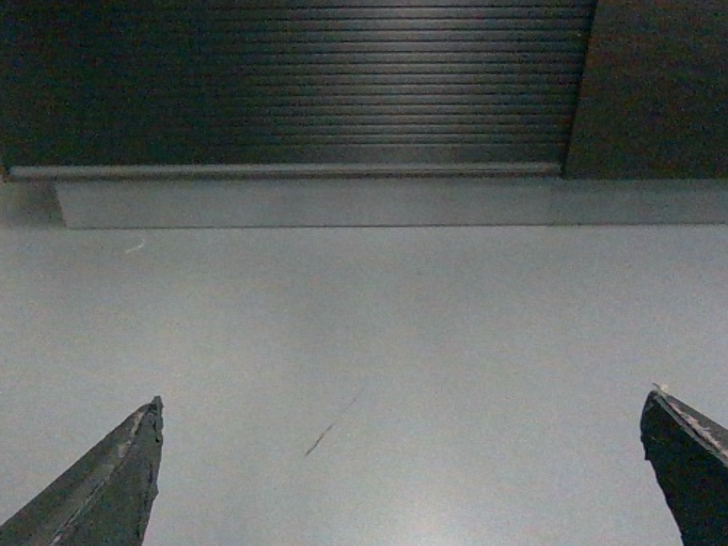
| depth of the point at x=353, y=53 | 120 cm |
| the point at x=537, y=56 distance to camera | 121 cm |
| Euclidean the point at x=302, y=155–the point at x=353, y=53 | 24 cm |
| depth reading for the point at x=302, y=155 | 129 cm |
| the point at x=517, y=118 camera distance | 127 cm |
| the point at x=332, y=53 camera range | 120 cm |
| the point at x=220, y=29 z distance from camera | 117 cm |
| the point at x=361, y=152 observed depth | 130 cm |
